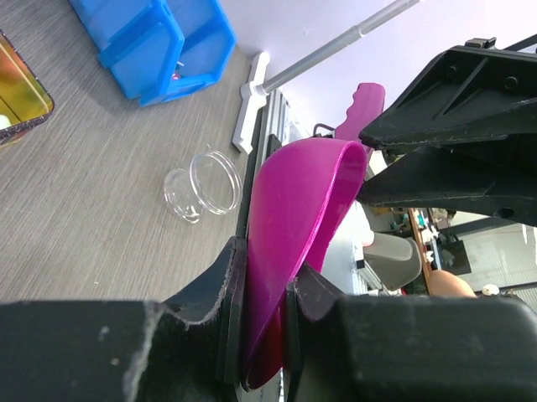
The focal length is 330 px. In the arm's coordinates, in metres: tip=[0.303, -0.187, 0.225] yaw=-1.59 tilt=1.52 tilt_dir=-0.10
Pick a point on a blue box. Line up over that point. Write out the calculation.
Blue box: pixel (153, 42)
Going straight down, the gripper lands at: (33, 317)
Error right in the picture ≈ -0.019 m, after correcting for the viewing angle (in raw pixels, the point is right of the landing spot)
Error up in the picture ≈ 0.271 m
Picture right, in the arm's axes = (cos(yaw), sin(yaw)) = (cos(-1.59), sin(-1.59)) = (-0.019, -1.000)
Picture up, in the arm's axes = (-sin(yaw), cos(yaw)) = (1.000, -0.019)
Move = error right · picture right + error up · picture up = -0.019 · (-0.019, -1.000) + 0.271 · (1.000, -0.019) = (0.271, 0.014) m
Goal = tip + move = (0.303, -0.187) + (0.271, 0.014) = (0.574, -0.173) m
Distance to move = √(0.271² + 0.014²) = 0.271 m
Lined up to begin with (within 0.02 m)? 0.271 ≥ 0.02, so no
